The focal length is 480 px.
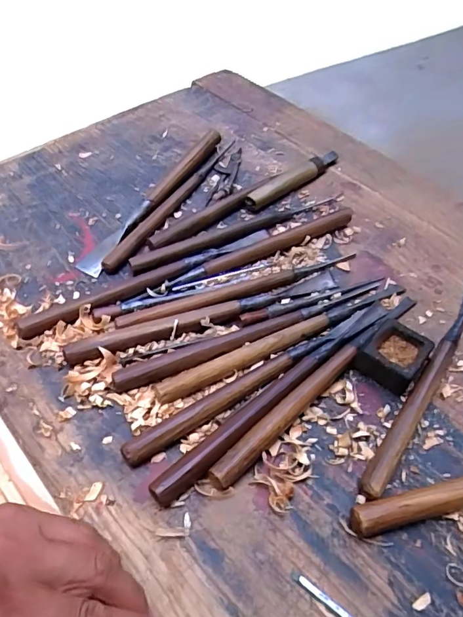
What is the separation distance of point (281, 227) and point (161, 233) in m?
0.13

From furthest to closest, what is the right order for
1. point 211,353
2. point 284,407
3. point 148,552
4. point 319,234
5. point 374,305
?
point 319,234 > point 374,305 > point 211,353 > point 284,407 > point 148,552

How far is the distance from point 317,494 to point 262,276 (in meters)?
0.21

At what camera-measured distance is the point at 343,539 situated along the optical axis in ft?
1.04

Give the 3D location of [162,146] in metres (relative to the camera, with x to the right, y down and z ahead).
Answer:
(-0.087, -0.205, 0.602)

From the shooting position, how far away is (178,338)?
41.3 cm

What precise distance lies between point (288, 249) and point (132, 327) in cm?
18.1

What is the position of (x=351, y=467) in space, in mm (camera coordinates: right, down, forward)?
(88, 117, 350)

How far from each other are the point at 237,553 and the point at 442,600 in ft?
0.43

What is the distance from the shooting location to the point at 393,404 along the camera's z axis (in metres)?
0.38

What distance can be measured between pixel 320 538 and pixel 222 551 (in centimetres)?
6.6

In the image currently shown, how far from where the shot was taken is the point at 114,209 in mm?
521

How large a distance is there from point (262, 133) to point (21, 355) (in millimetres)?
420

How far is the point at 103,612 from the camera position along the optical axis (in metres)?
0.24

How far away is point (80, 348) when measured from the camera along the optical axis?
38.8 centimetres

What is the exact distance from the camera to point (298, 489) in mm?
338

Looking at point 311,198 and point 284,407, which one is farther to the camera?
point 311,198

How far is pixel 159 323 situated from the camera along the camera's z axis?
408mm

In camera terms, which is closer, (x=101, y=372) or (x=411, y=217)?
(x=101, y=372)

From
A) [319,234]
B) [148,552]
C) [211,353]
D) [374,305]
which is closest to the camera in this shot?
[148,552]

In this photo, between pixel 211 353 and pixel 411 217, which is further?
pixel 411 217

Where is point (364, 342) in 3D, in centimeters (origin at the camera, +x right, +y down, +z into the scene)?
(11.2, 2.9, 40.3)

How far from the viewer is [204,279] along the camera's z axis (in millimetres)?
456
